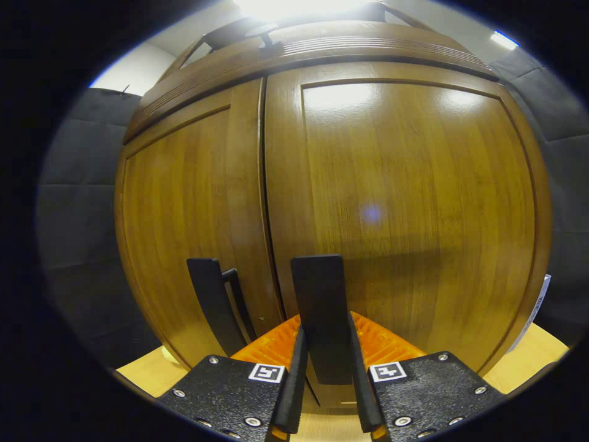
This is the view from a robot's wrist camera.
Input: What is the distance between the camera and pixel [307, 155]?
Output: 0.141 meters
Input: What is the distance between the camera and pixel [330, 288]?
Output: 0.104 meters
Input: What is the distance between the camera and pixel [218, 195]?
Output: 0.161 meters
Input: What is the distance between the camera and pixel [430, 97]?
Output: 0.111 meters
Input: What is the distance between the camera and pixel [427, 164]?
Output: 0.118 meters
Input: What is the distance between the camera and pixel [444, 133]?
Output: 0.111 meters
Input: Can you tell how far pixel [249, 218] is from the camera?
Output: 0.151 meters
